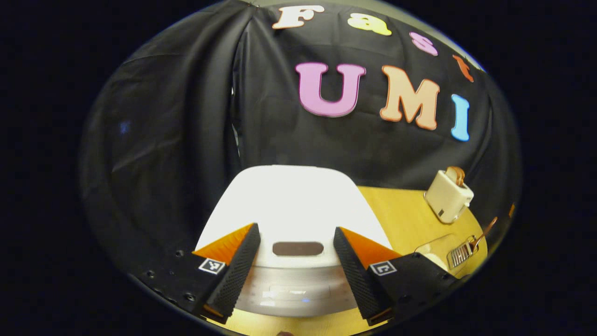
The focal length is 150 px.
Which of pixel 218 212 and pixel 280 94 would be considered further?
pixel 280 94

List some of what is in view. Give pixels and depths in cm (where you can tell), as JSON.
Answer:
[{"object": "rice cooker", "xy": [293, 210], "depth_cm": 20.4}, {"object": "dark oval button", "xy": [298, 249]}]

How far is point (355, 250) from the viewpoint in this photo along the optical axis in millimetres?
101

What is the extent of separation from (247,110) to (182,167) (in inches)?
15.73

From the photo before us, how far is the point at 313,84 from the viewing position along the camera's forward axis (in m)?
0.578

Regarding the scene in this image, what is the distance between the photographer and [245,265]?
9.2cm

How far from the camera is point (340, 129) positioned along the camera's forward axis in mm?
643

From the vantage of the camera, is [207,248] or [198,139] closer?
[207,248]

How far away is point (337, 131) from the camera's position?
64.9 cm

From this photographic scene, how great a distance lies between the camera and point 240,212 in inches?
7.48

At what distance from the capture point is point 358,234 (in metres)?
0.128

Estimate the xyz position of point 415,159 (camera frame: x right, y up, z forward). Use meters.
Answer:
(0.609, 0.064, 0.605)

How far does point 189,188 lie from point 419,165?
1131 millimetres

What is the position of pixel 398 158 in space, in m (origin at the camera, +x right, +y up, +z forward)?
(0.503, 0.065, 0.631)

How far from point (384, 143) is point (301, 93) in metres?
0.475

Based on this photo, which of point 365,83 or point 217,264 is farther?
point 365,83

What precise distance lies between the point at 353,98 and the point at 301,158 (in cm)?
41.4

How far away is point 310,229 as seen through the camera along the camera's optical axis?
0.569 ft
